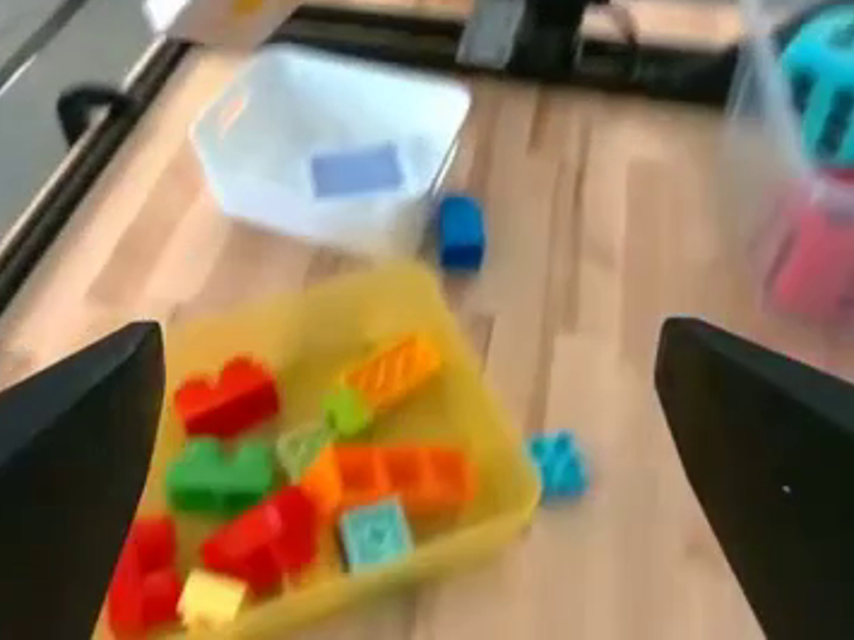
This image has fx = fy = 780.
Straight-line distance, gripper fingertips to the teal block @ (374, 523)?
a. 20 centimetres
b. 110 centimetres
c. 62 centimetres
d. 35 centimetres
d.
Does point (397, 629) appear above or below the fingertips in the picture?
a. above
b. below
b.
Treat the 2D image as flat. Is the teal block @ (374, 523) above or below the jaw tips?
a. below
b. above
a.
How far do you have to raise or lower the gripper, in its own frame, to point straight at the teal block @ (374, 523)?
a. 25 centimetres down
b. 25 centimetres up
a.
